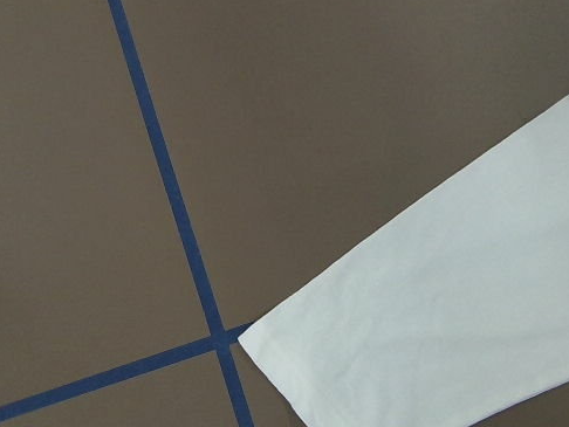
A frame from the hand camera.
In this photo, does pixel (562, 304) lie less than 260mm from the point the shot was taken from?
no
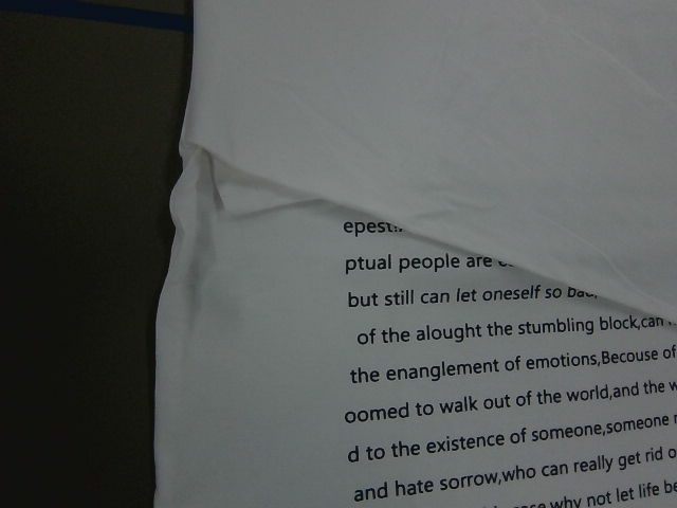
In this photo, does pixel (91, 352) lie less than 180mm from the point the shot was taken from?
no
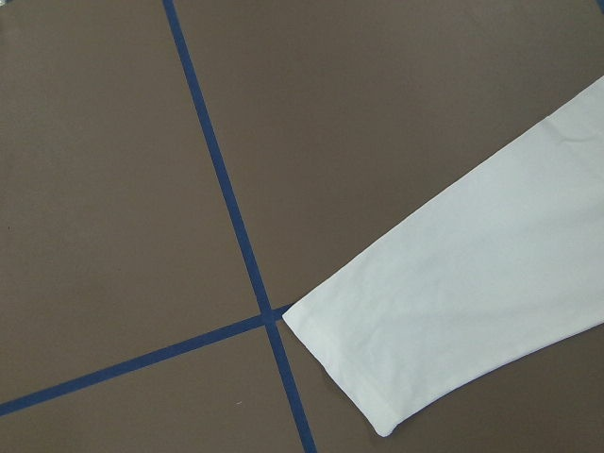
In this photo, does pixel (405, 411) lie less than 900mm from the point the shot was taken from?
yes
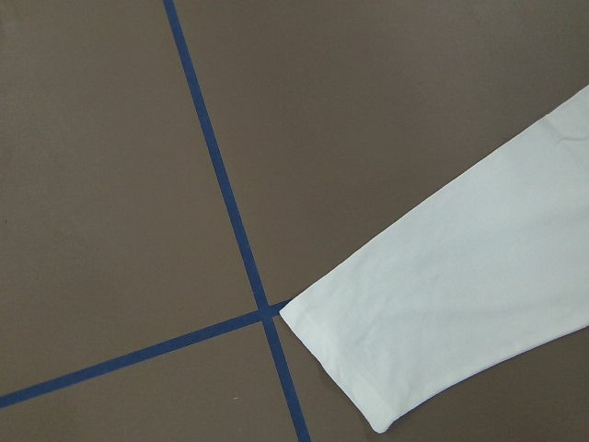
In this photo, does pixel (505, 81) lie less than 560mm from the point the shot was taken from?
yes
